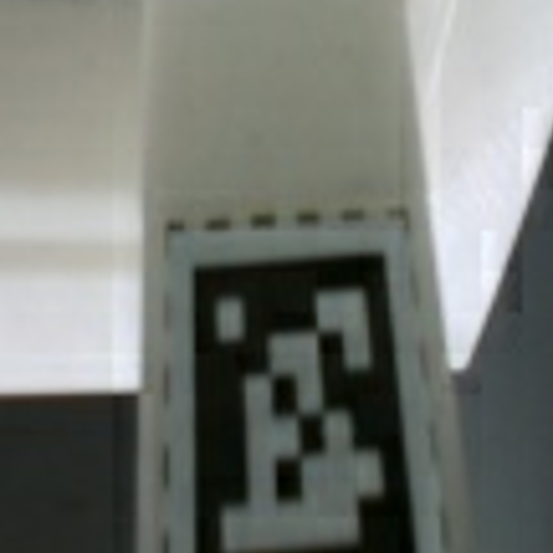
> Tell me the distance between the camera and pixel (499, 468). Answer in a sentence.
From the viewpoint of this photo, pixel (499, 468) is 23.2 cm away.
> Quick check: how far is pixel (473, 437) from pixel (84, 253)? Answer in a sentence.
The actual distance between pixel (473, 437) and pixel (84, 253) is close to 12.7 cm.
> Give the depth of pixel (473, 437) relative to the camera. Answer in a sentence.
The depth of pixel (473, 437) is 22.2 cm.
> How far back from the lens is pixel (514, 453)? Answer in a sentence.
The camera is separated from pixel (514, 453) by 22.9 cm.
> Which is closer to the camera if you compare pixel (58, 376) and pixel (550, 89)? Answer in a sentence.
Of pixel (58, 376) and pixel (550, 89), the lower depth value goes to pixel (550, 89).
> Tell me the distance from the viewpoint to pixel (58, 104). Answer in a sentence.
The photo places pixel (58, 104) at a depth of 13.1 cm.
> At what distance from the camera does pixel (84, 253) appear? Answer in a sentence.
By my estimate, pixel (84, 253) is 13.1 cm from the camera.
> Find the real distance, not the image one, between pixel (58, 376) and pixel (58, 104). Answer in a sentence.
Pixel (58, 104) lies at a distance from pixel (58, 376) of about 2.9 cm.
